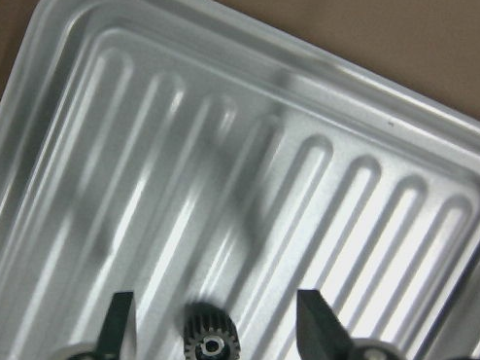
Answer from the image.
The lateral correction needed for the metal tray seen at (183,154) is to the left.
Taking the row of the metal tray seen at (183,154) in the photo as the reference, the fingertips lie below it.
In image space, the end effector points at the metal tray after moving up.
